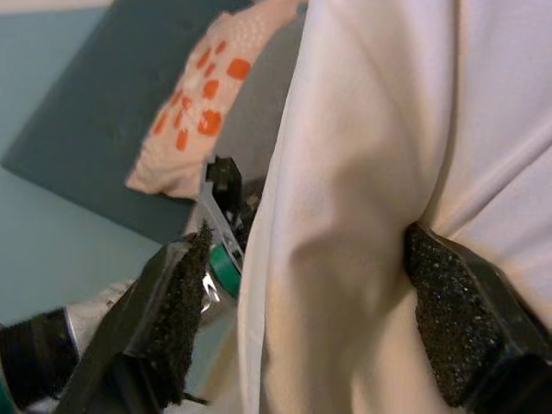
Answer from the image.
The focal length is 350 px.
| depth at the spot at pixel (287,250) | 8.3 cm |
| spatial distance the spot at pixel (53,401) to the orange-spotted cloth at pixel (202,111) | 68.4 cm |
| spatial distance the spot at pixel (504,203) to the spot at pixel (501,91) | 2.8 cm |
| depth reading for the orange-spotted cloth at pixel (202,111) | 81.0 cm |
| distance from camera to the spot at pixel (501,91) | 8.8 cm |
